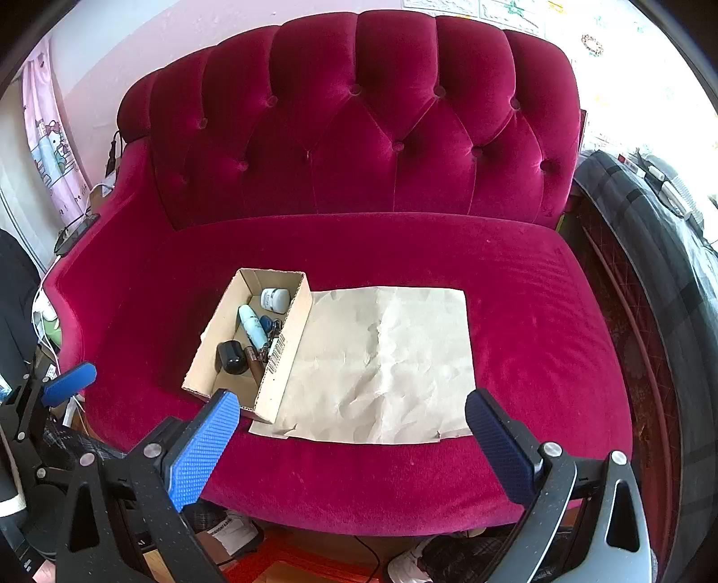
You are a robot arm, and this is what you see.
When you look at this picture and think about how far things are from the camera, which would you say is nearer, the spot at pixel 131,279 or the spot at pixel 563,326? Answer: The spot at pixel 563,326.
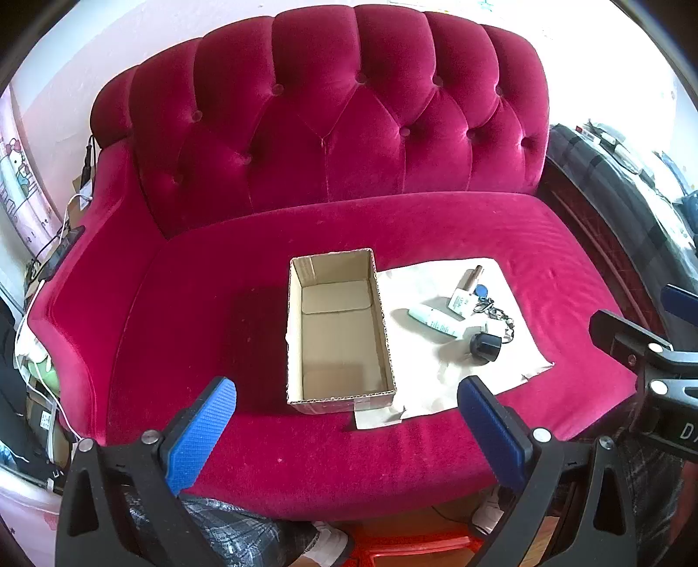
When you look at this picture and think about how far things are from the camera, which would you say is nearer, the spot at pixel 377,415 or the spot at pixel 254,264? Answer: The spot at pixel 377,415.
